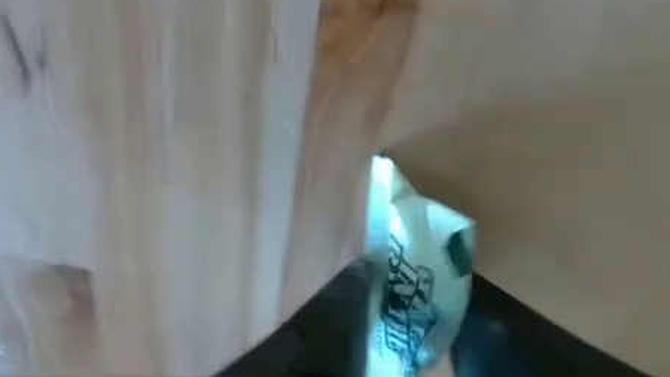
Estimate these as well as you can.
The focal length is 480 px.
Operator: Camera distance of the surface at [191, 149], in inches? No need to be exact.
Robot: Approximately 3 in.
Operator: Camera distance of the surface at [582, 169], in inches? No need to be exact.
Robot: Approximately 3 in.
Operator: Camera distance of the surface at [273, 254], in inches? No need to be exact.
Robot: Approximately 4 in.
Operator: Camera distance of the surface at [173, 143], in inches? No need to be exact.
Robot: Approximately 3 in.
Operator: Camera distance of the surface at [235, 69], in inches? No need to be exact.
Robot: Approximately 3 in.
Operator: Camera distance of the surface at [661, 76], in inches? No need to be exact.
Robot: Approximately 3 in.
